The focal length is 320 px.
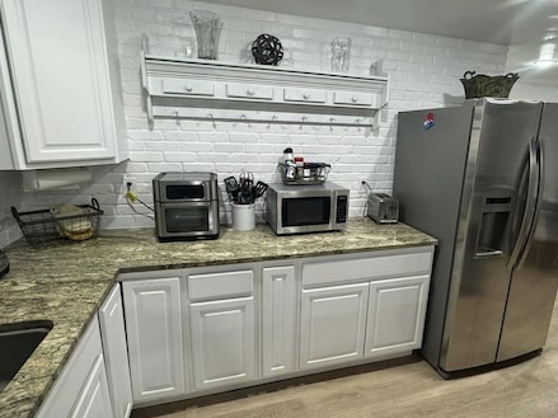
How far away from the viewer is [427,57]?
246 cm

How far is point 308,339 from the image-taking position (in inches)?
79.3

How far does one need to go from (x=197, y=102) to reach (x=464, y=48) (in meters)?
2.12

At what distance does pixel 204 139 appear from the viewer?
7.43 ft

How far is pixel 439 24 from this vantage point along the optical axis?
2209 millimetres

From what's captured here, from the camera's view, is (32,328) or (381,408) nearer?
(32,328)

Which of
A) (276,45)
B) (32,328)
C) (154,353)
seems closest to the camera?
(32,328)

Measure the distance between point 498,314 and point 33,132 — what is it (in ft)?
9.26

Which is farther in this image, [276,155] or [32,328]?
[276,155]

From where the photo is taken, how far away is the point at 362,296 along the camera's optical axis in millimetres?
2027

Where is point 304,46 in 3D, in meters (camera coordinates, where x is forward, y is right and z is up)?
(2.29, 0.19, 1.14)

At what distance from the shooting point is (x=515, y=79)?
2074 millimetres

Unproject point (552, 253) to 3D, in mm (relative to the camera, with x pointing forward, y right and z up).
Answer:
(2035, 1874, -304)

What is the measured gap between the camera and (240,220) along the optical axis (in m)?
2.21

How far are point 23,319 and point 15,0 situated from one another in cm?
126

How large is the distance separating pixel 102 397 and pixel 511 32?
331 cm

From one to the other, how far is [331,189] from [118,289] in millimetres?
1288

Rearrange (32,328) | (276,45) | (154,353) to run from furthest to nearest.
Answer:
1. (276,45)
2. (154,353)
3. (32,328)

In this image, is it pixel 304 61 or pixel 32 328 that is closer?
pixel 32 328

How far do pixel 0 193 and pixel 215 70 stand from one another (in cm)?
135

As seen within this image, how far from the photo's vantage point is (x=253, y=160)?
2.36 metres

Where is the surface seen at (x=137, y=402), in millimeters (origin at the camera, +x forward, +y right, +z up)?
(1853, -764, -1070)

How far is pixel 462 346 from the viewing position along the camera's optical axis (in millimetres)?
2034
